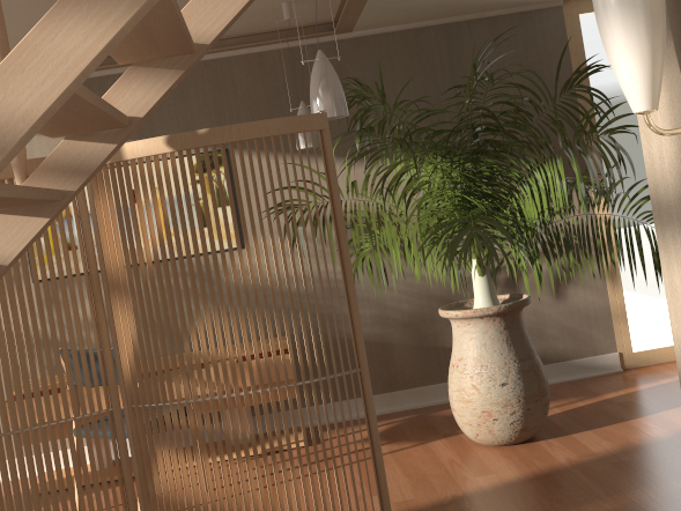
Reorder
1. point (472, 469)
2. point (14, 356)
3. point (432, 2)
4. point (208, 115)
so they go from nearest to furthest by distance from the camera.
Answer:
1. point (14, 356)
2. point (472, 469)
3. point (432, 2)
4. point (208, 115)

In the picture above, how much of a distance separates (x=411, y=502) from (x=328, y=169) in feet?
6.79

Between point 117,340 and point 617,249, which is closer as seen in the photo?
point 117,340

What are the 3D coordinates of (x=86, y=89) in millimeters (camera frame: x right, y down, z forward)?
(-530, -346, 2121)

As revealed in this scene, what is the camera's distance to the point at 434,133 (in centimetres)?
543

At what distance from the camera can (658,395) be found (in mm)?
5802

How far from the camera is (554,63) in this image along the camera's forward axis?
6.52 metres

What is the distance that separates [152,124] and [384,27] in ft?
5.17

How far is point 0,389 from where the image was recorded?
298 centimetres

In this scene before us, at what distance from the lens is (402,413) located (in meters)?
6.43

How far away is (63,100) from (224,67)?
4564 millimetres

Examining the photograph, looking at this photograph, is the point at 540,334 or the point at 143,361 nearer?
the point at 143,361

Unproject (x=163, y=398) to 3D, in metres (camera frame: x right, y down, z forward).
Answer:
(-0.52, 0.42, 3.05)

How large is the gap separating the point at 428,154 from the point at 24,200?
291cm

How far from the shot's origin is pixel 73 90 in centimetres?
191

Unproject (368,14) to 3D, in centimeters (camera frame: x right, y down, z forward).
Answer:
(16, -139, 585)

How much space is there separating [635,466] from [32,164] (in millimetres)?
2971

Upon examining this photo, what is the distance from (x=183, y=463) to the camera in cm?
306

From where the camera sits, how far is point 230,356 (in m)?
3.01

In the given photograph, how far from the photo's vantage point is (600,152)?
4.72 metres

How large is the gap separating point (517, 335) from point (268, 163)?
8.41 feet

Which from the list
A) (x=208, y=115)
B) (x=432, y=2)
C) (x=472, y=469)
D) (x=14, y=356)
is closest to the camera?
(x=14, y=356)

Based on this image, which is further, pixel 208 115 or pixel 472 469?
pixel 208 115
